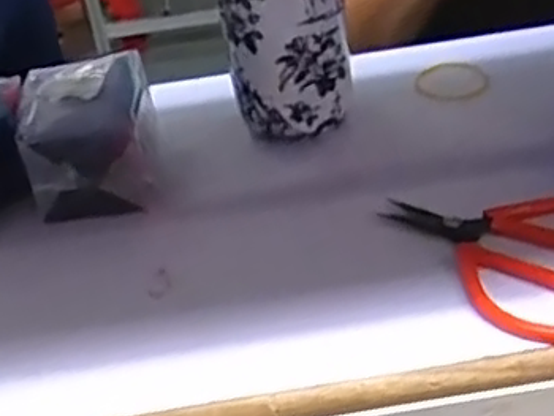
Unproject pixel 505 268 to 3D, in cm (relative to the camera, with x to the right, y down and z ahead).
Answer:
(9.9, 2.6, 40.1)

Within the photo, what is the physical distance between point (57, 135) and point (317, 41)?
14.2cm

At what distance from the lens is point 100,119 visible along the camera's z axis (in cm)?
46.3

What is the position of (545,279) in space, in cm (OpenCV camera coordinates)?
(11.3, 3.0, 39.1)

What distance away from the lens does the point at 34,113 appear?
0.47 meters

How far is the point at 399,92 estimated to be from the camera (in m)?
0.56

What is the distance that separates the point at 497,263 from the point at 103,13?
2.60m

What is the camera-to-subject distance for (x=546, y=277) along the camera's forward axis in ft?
1.29

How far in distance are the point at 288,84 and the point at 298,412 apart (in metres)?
0.20

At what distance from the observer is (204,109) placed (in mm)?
539

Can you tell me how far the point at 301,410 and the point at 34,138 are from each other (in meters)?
0.19

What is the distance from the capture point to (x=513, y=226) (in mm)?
421

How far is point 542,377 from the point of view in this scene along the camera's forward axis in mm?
362

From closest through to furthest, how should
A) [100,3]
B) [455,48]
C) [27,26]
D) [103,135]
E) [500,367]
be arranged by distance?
[500,367], [103,135], [455,48], [27,26], [100,3]

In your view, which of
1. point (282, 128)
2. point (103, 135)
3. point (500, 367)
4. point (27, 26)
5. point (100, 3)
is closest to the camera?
point (500, 367)

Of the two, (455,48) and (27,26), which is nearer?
(455,48)

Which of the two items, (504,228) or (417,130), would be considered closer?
(504,228)

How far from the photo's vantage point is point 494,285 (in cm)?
39.5

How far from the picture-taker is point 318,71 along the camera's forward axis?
0.50 metres

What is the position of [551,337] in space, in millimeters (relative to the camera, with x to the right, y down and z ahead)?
(108, 51, 365)

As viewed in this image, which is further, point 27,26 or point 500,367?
point 27,26

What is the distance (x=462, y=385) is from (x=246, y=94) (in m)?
0.22

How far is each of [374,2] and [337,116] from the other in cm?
38.9
